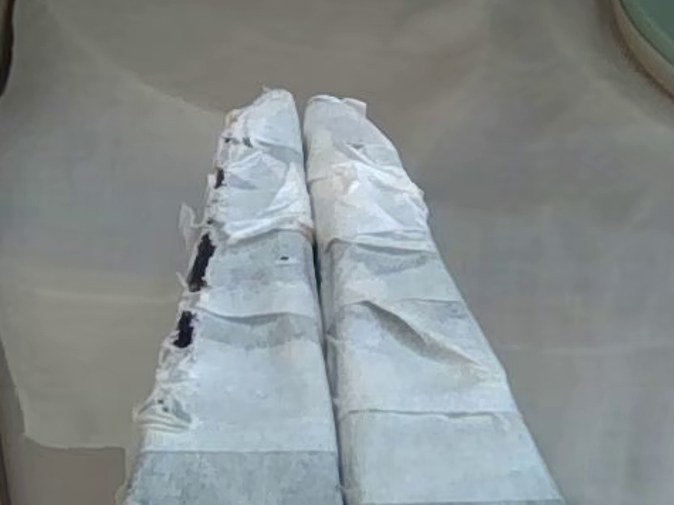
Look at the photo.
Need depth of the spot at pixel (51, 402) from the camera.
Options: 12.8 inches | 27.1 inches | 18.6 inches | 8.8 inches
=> 18.6 inches
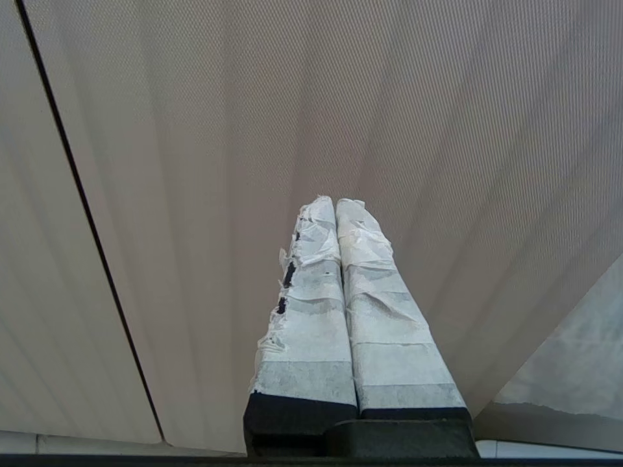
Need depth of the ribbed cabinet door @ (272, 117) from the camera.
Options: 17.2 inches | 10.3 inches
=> 10.3 inches
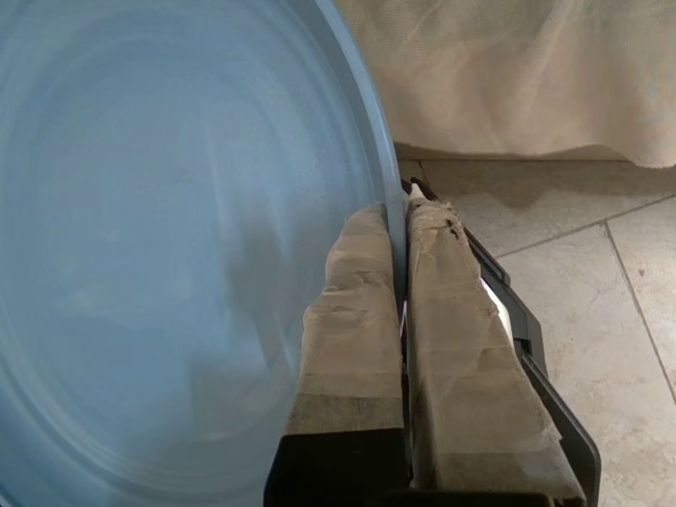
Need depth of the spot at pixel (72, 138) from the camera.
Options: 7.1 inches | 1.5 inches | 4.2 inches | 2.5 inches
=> 7.1 inches
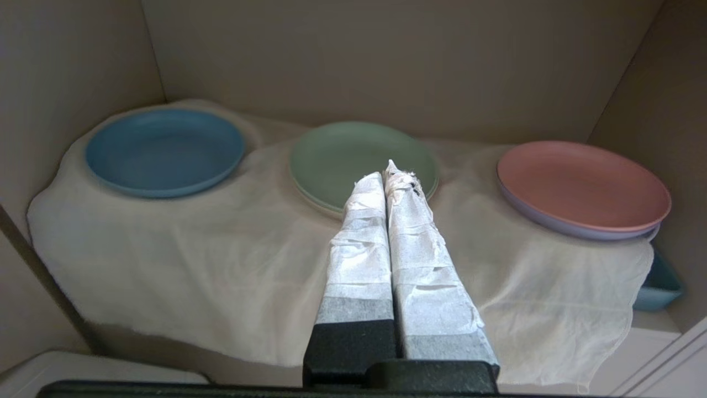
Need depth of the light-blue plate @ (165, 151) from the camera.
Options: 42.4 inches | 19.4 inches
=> 19.4 inches
